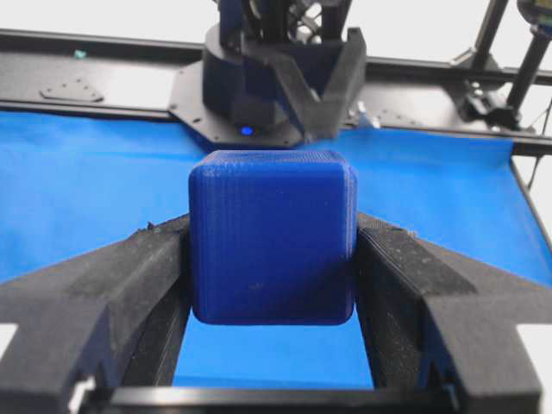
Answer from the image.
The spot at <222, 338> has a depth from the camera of 0.45 meters.
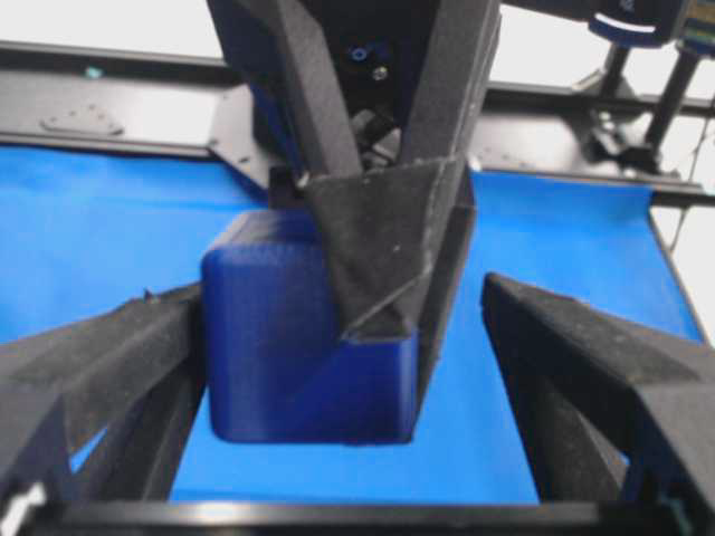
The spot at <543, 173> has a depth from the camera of 0.67 meters.
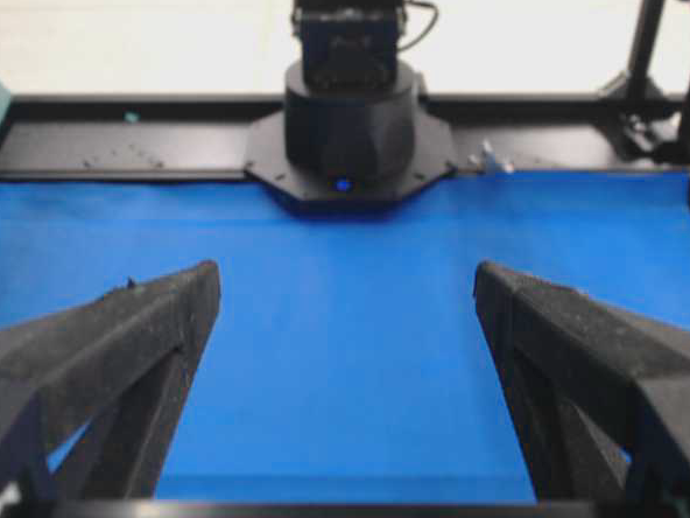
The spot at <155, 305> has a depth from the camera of 0.13 meters.
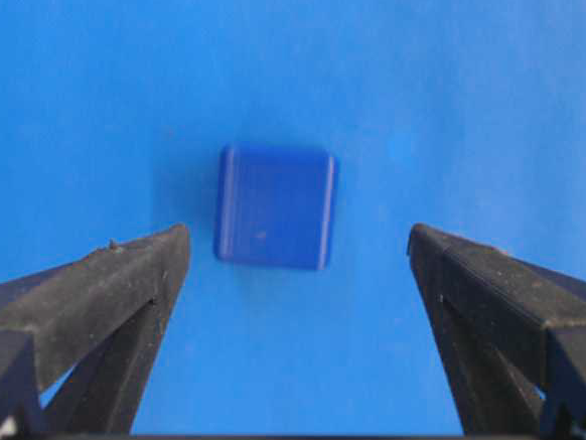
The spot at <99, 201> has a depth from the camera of 0.25 meters.
